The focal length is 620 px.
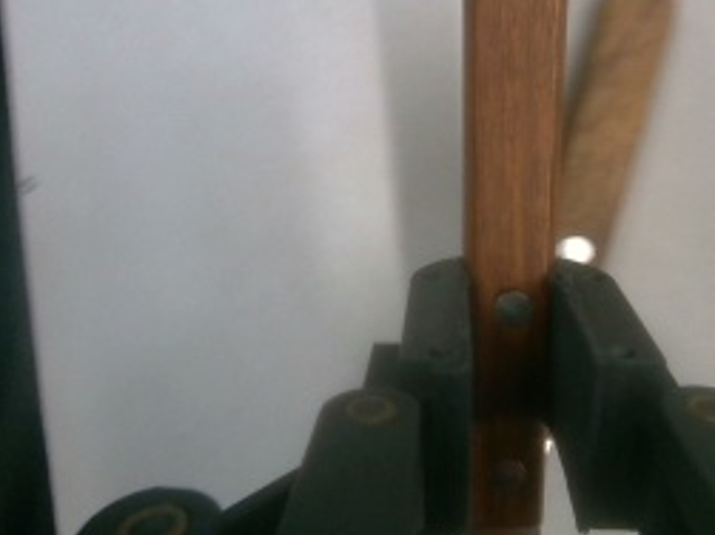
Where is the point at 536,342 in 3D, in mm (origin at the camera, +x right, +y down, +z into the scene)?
(27, 11, 89)

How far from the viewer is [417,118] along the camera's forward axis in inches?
5.31

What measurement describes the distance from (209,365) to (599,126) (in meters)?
0.095

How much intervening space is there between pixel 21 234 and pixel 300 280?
2.32 inches

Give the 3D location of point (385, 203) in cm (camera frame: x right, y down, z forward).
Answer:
(0.7, -1.4, 13.4)

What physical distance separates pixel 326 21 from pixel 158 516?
4.30 inches

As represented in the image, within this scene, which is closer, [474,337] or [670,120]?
[474,337]

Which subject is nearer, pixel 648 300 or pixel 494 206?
pixel 494 206

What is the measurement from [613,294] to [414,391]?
0.033 m

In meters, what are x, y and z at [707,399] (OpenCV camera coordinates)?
(0.040, 0.015, 0.066)

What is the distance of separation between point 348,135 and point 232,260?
1.44 inches

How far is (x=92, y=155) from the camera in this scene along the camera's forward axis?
0.140 m

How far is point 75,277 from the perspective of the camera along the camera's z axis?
13.9 centimetres

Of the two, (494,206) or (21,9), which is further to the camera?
(21,9)

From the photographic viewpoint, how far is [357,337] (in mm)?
132

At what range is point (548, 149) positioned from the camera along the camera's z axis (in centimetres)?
8.1

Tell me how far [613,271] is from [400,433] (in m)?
0.083

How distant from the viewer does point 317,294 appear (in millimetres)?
134

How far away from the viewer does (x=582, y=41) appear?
0.435 ft

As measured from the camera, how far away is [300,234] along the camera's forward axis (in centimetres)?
13.5

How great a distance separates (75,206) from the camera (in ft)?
0.459
